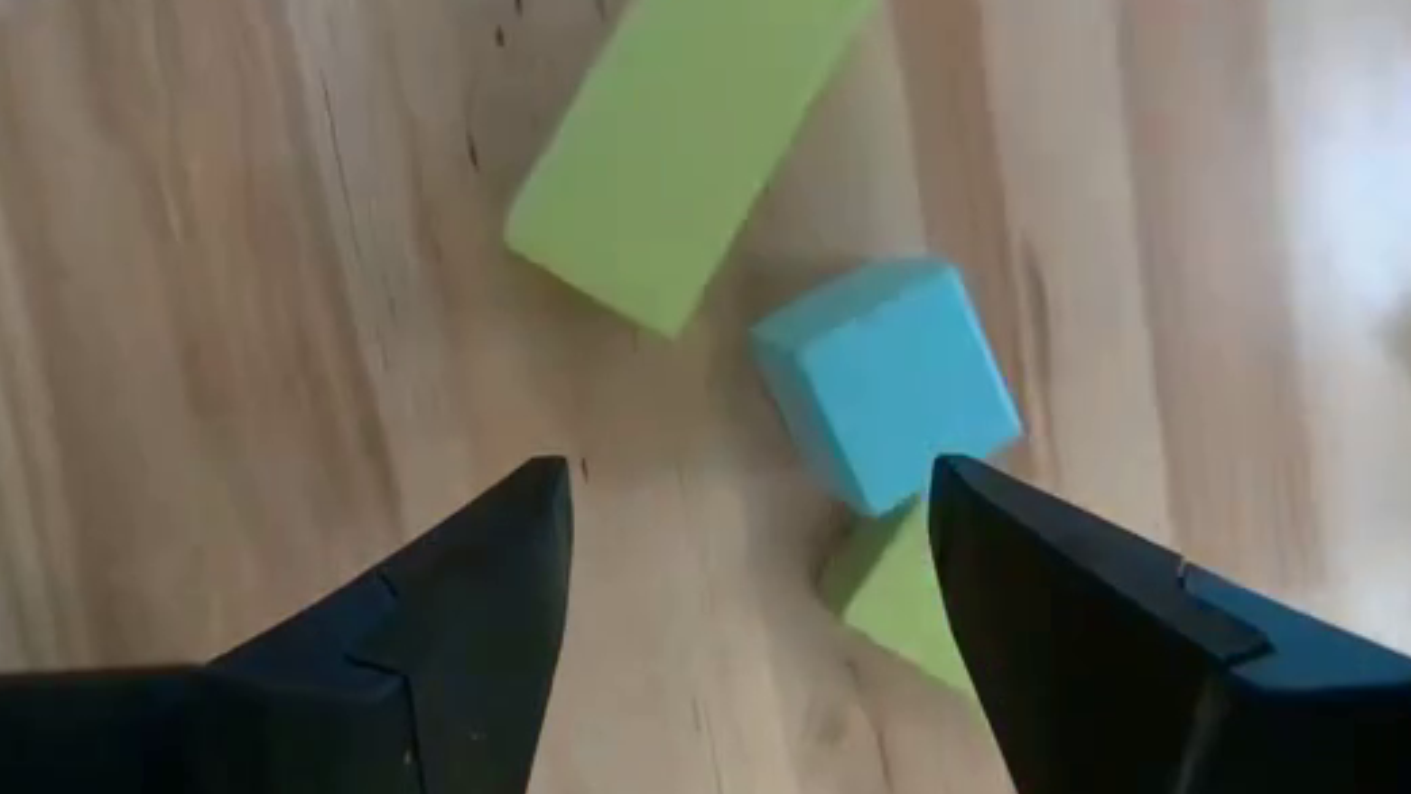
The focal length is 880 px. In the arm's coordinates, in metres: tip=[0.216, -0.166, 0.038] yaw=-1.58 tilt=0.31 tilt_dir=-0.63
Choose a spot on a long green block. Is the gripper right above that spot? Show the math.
Long green block: at (689, 101)
Going straight down, the gripper lands at: (685, 415)
Error right in the image ≈ -0.005 m
Error up in the image ≈ 0.050 m
Image right, in the arm's axes = (cos(yaw), sin(yaw)) = (cos(-1.58), sin(-1.58)) = (-0.009, -1.000)
Image up, in the arm's axes = (-sin(yaw), cos(yaw)) = (1.000, -0.009)
Move = error right * image right + error up * image up = -0.005 * (-0.009, -1.000) + 0.050 * (1.000, -0.009) = (0.050, 0.005) m
New position = tip + move = (0.216, -0.166) + (0.050, 0.005) = (0.266, -0.161) m
Distance to move = sqrt(0.050^2 + 0.005^2) = 0.050 m
Lined up (within 0.02 m)? 0.050 >= 0.02, so no
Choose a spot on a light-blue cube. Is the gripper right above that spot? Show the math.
Light-blue cube: at (884, 383)
Going straight down, the gripper lands at: (685, 415)
Error right in the image ≈ 0.024 m
Error up in the image ≈ 0.010 m
Image right, in the arm's axes = (cos(yaw), sin(yaw)) = (cos(-1.58), sin(-1.58)) = (-0.009, -1.000)
Image up, in the arm's axes = (-sin(yaw), cos(yaw)) = (1.000, -0.009)
Move = error right * image right + error up * image up = 0.024 * (-0.009, -1.000) + 0.010 * (1.000, -0.009) = (0.010, -0.024) m
New position = tip + move = (0.216, -0.166) + (0.010, -0.024) = (0.226, -0.190) m
Distance to move = sqrt(0.010^2 + (-0.024)^2) = 0.026 m
Lined up (within 0.02 m)? 0.026 >= 0.02, so no
